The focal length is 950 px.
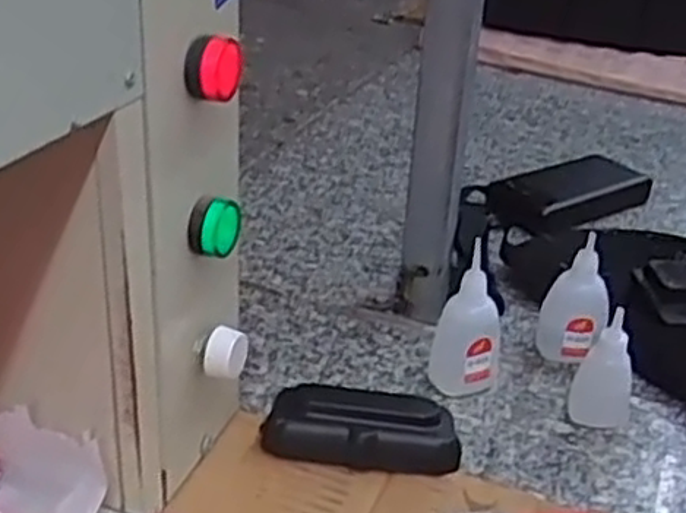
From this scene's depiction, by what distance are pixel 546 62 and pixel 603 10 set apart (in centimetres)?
9.0

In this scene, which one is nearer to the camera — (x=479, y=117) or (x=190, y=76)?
(x=190, y=76)

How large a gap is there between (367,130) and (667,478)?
525 millimetres

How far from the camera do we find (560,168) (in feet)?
2.81

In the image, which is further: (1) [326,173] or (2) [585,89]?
(2) [585,89]

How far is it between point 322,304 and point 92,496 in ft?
0.87

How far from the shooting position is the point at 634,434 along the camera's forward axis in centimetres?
55.9

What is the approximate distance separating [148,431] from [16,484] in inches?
3.00

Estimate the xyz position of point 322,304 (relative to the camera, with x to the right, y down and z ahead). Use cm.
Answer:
(-1.4, 3.4, 67.3)

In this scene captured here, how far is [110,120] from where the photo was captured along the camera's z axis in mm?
358

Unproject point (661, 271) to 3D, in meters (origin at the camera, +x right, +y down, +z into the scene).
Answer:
(0.218, 0.010, 0.642)

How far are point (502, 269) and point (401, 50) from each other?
0.53 meters

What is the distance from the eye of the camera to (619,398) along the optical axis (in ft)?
1.83

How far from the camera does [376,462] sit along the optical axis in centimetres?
51.5

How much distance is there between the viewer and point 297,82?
1057 mm

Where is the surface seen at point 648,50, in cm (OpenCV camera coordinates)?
(37.8, -25.5, 115.4)

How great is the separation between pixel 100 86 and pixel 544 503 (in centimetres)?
31.6

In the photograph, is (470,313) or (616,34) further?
(616,34)

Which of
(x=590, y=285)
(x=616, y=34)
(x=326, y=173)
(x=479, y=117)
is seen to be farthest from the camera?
(x=616, y=34)

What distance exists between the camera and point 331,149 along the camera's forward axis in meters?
0.91

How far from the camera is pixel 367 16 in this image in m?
1.28

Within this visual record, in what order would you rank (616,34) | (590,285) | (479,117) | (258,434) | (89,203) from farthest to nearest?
1. (616,34)
2. (479,117)
3. (590,285)
4. (258,434)
5. (89,203)

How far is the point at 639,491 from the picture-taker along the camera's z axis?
0.52m
